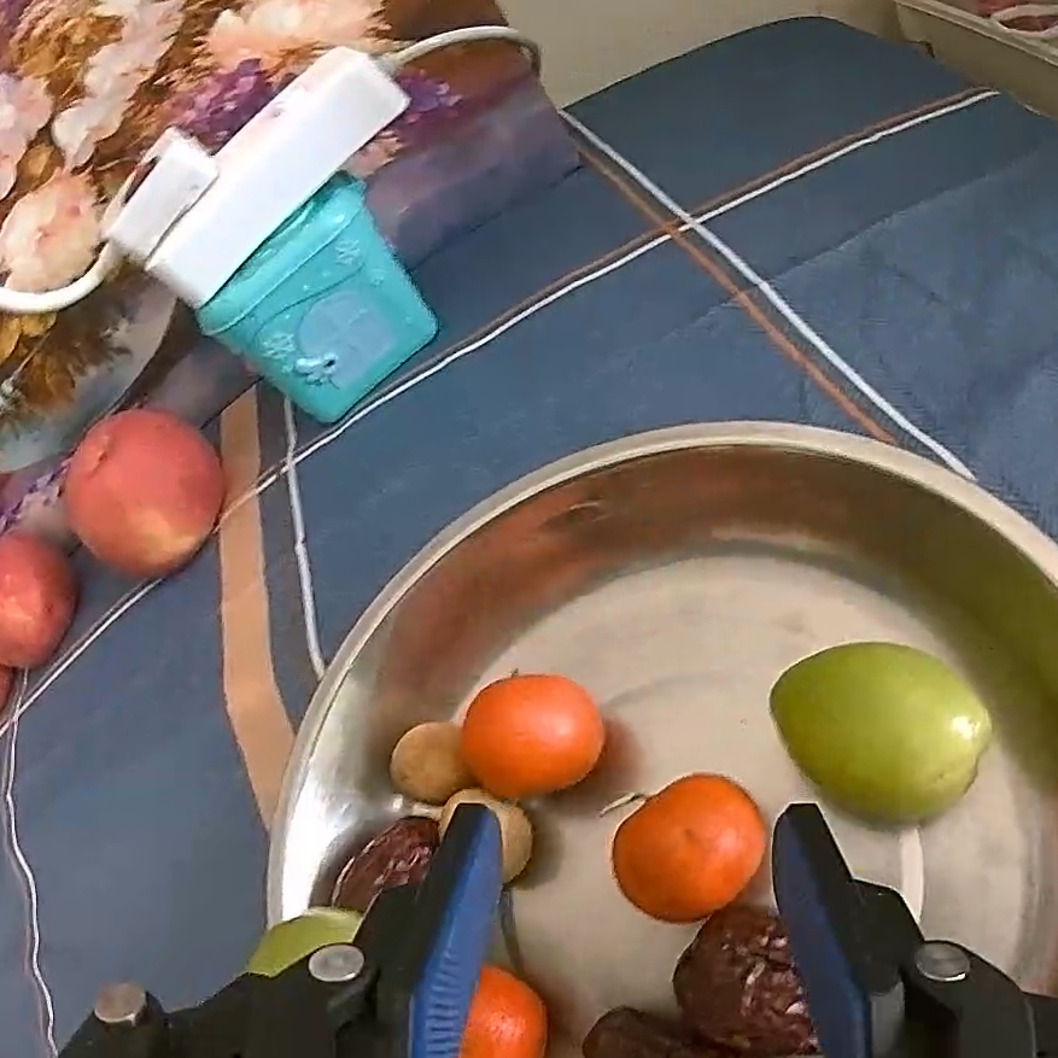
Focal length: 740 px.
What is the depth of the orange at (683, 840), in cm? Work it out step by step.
Physical span ≈ 2.9 cm
Endpoints: (653, 796), (727, 902)
Span in the image = √((727 − 653)² + (902 − 796)²) = 129 px
Depth = focal length × physical span / span in the image = 740 × 2.9 / 129 = 16.6 cm
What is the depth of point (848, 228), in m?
0.247
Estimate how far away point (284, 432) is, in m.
0.308
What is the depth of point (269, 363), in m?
0.258
